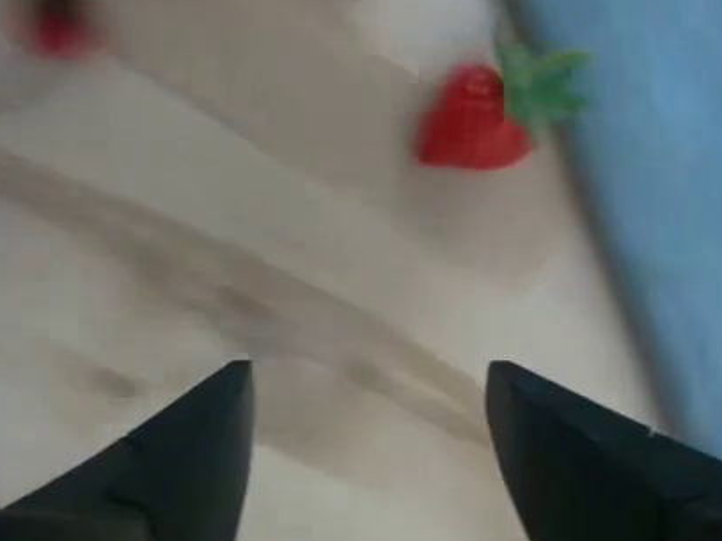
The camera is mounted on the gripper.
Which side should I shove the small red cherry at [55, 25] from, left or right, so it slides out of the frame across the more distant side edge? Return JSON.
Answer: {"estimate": "left"}
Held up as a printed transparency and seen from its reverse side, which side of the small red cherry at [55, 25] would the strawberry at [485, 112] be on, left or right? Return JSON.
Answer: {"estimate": "left"}
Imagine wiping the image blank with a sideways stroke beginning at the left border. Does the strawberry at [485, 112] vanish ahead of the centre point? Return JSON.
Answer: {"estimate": "no"}
